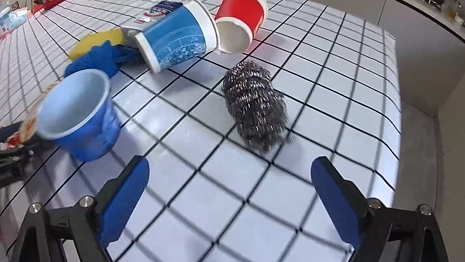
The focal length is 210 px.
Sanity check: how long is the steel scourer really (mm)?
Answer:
I'd put the steel scourer at 74 millimeters.
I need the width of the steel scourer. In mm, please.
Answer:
Just about 44 millimeters.
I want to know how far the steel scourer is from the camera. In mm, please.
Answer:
Roughly 157 millimeters from the viewpoint.
